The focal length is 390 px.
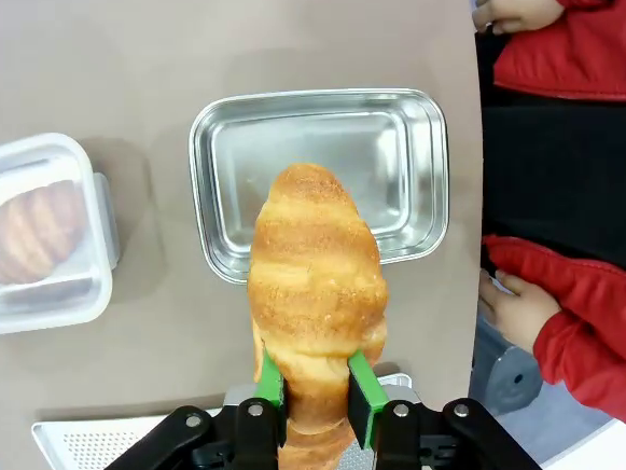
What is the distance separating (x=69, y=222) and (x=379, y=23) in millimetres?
304

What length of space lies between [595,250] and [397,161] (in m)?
0.215

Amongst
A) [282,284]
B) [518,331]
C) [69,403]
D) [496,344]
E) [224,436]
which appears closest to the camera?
[224,436]

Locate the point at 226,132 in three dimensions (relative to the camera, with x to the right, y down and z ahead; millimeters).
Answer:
(-67, -80, 292)

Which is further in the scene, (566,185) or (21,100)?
(566,185)

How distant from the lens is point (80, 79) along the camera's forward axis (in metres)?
0.259

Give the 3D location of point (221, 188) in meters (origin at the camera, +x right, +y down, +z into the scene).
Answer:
(-0.072, -0.037, 0.302)

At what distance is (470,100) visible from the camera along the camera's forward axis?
13.19 inches

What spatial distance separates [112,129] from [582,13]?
0.452m

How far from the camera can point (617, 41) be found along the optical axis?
0.237m

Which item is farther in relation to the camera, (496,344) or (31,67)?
(496,344)

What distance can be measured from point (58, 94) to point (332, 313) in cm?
29.0

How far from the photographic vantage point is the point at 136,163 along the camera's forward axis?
285 millimetres

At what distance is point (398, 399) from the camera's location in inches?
4.01

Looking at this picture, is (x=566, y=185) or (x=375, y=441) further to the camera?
(x=566, y=185)

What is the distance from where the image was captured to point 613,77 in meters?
0.251

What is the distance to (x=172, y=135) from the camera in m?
0.287

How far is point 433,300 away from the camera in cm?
36.9

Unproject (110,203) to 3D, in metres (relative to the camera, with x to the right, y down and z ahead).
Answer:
(-0.152, -0.025, 0.266)

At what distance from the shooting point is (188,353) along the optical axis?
1.067ft

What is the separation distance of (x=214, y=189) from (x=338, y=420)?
8.54 inches

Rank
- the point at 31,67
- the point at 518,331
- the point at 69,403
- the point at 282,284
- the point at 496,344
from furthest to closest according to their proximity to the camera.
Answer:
the point at 496,344 > the point at 518,331 > the point at 69,403 > the point at 31,67 > the point at 282,284

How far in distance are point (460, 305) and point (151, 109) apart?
0.342 m
